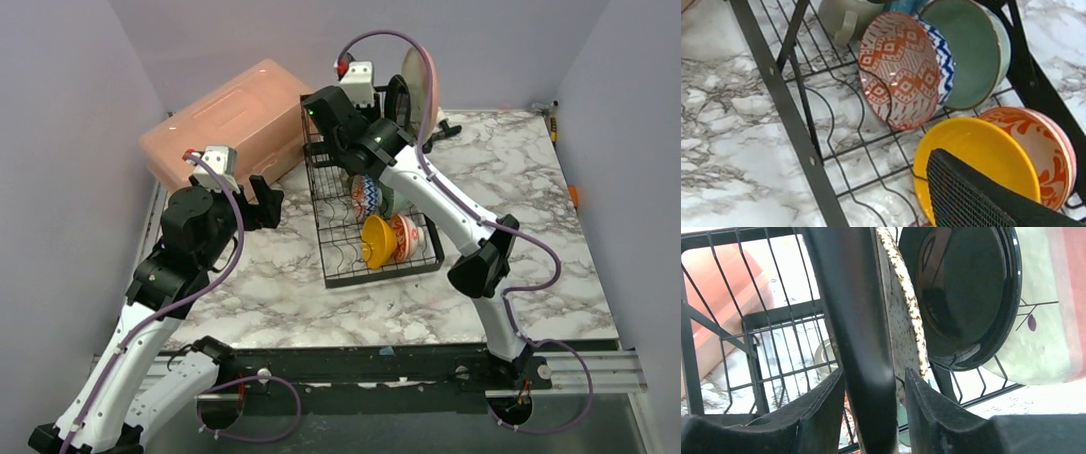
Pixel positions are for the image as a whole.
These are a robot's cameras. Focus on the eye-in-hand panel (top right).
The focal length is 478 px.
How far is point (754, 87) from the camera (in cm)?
50.2
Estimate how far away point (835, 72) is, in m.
0.532
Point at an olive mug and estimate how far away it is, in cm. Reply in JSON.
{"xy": [846, 8], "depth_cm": 49.0}
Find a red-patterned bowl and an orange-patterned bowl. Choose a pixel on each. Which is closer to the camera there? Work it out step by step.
Red-patterned bowl: at (895, 68), depth ≈ 51.3 cm
Orange-patterned bowl: at (1041, 148), depth ≈ 42.4 cm
Depths: 42.4 < 51.3
Answer: orange-patterned bowl
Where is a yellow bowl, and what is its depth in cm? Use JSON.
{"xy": [976, 148], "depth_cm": 43.3}
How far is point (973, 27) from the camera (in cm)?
47.1
